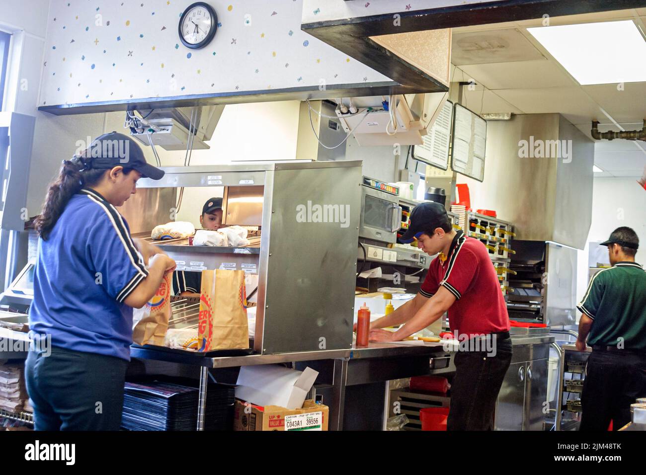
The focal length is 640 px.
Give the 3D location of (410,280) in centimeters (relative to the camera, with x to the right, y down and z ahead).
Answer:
(68, 34, 498)

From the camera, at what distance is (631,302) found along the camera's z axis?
14.7 ft

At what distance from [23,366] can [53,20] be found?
7.68 ft

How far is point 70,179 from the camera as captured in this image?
94.7 inches

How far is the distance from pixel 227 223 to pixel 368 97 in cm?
107

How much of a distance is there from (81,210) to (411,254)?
9.02ft

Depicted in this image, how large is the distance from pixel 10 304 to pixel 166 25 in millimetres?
1990

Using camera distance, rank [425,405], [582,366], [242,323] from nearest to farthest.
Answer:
[242,323] < [425,405] < [582,366]

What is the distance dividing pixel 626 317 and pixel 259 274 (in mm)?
2924

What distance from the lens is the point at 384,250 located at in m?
4.21

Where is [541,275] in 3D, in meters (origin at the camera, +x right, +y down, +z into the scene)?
(2.59, 0.45, 7.58)

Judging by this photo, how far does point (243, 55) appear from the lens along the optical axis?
134 inches

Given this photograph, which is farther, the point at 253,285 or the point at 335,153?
the point at 335,153

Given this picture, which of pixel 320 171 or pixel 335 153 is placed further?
pixel 335 153

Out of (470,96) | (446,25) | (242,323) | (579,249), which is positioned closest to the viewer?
(446,25)

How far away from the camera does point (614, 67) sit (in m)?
5.89

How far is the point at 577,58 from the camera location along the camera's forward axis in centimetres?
573

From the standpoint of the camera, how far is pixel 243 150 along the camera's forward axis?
18.2ft

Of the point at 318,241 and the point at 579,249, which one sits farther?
the point at 579,249

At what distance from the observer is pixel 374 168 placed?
636cm

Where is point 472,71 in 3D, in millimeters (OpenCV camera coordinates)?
(1467, -1633, 6285)

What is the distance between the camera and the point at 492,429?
14.0 feet

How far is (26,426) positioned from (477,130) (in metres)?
4.98
